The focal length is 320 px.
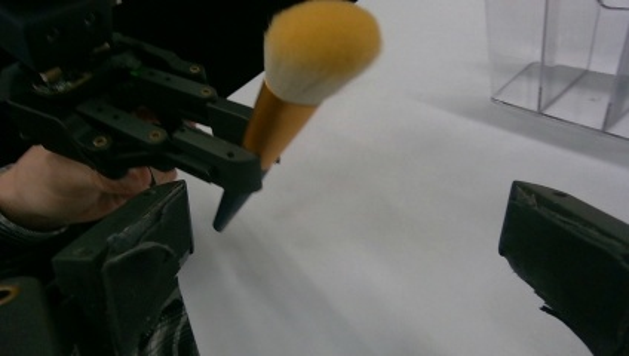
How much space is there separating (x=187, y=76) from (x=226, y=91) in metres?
0.836

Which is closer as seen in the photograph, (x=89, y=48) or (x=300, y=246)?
(x=89, y=48)

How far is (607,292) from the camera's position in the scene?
0.062 metres

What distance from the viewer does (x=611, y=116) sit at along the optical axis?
203 mm

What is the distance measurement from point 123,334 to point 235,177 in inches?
3.31

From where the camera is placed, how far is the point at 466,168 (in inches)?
9.61

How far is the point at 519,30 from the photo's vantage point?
211mm

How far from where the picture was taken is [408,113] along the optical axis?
0.310 m

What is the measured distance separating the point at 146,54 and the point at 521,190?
19.4 centimetres

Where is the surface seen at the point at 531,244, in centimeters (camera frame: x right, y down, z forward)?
(5.3, 1.6, 7.8)

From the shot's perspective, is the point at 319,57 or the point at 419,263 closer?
the point at 319,57

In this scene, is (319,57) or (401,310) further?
(401,310)

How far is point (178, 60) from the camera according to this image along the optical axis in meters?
0.184

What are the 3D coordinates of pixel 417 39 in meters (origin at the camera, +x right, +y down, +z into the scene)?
(0.125, -0.167, 0.388)

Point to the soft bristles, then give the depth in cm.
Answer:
[319, 48], 9.2 cm

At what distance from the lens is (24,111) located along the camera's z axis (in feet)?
0.472

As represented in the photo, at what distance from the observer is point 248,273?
0.267 meters

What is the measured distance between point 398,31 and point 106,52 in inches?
13.87
